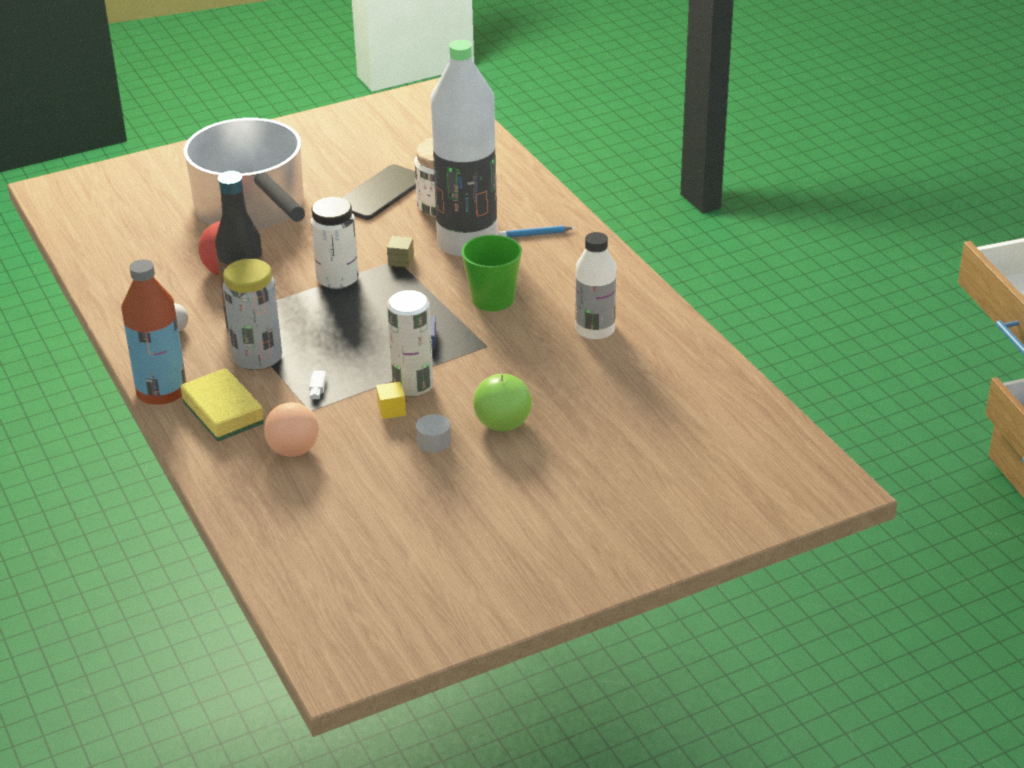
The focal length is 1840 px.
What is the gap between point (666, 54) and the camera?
4.832m

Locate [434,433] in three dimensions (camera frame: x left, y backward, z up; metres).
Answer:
(0.095, -2.267, -0.061)

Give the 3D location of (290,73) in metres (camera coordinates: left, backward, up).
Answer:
(0.575, -4.780, 0.806)

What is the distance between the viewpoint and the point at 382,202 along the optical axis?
2.746 meters

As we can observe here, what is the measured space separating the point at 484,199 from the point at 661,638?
904 millimetres

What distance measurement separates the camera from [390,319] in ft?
7.572

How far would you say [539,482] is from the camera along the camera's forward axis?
7.316ft

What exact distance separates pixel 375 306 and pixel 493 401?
0.341 m

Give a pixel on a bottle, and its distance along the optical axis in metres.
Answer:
(463, 152), 2.536 metres

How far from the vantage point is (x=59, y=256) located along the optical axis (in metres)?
2.655

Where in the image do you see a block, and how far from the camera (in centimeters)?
[391,400], 232.1 centimeters

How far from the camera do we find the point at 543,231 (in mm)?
2675

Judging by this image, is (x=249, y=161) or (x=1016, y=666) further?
(x=1016, y=666)

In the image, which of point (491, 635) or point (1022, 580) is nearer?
point (491, 635)

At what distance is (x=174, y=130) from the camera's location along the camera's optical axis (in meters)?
4.544

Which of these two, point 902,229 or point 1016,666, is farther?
point 902,229

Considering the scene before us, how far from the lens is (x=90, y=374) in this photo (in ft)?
12.241

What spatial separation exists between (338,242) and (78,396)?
1326 mm

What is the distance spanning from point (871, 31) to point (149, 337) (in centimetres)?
310.3
